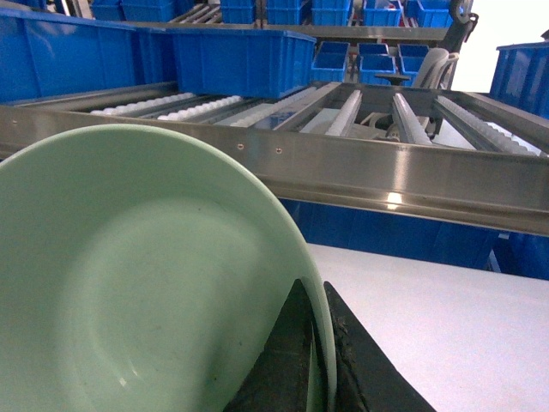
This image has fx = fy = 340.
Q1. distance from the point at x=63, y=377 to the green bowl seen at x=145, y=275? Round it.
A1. 0.05 metres

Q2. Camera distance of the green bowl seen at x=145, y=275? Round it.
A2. 0.13 metres

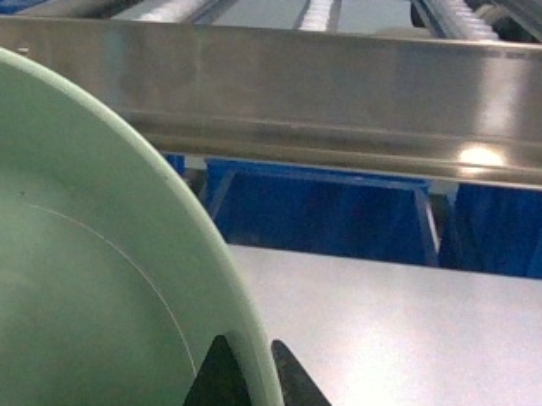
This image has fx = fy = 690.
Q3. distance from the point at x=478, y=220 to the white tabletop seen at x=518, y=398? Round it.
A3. 0.56 metres

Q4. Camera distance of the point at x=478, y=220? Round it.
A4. 1.00 metres

